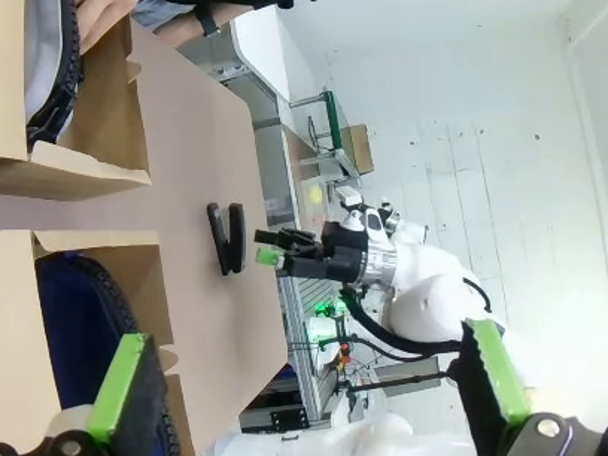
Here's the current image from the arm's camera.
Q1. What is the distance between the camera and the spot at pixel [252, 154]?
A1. 115.3 centimeters.

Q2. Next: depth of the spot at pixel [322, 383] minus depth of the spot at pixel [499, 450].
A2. 206.1 centimeters.

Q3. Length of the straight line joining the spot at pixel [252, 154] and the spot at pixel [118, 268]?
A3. 68.6 centimeters.

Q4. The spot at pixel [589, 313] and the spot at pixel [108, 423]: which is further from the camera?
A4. The spot at pixel [589, 313].

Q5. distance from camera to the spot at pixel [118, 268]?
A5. 50.0 centimeters.

